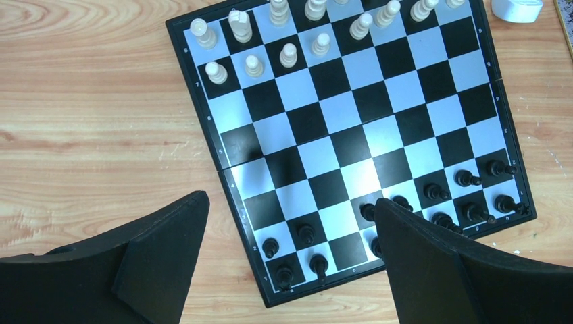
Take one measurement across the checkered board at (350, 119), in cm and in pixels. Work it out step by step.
Actual size ≈ 27.7 cm
Edges: (216, 165), (498, 69)
Size in the image = √((498 - 216)² + (165 - 69)²) = 298 px
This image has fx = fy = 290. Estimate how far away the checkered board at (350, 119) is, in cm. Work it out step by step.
Distance from the camera = focal length · actual size / size in the image = 290 · 27.7 / 298 = 27.0 cm
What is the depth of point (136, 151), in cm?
27.9
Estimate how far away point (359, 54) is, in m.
0.263
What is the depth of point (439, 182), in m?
0.275
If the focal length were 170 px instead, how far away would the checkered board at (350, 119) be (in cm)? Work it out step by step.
Distance from the camera = focal length · actual size / size in the image = 170 · 27.7 / 298 = 15.8 cm
